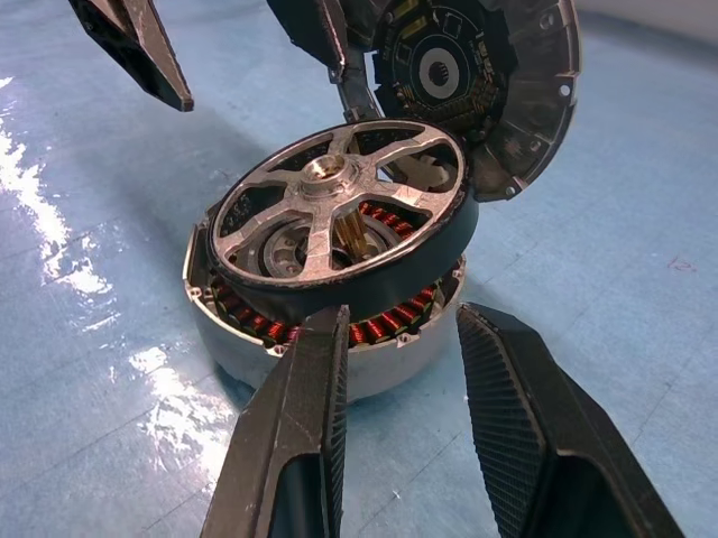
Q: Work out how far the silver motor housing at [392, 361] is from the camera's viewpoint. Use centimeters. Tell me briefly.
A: Depth: 12.7cm.
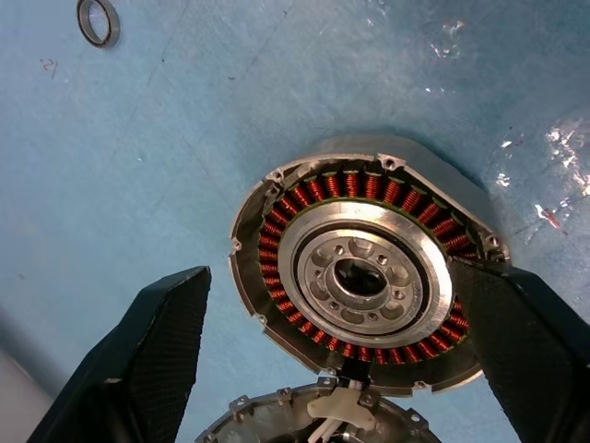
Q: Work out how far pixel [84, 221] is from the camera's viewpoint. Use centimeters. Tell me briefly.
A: Depth: 23.9cm.
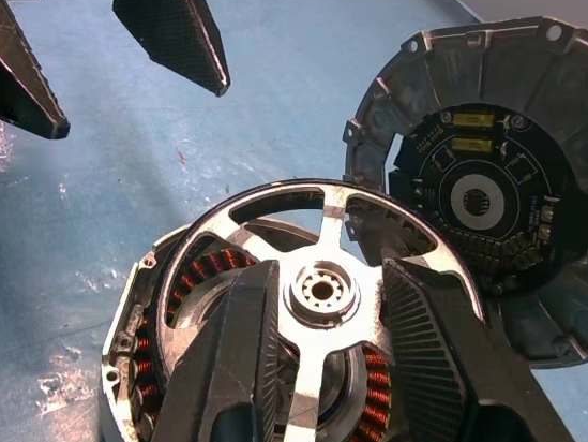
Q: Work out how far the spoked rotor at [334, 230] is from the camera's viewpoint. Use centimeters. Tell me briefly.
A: Depth: 11.3cm.
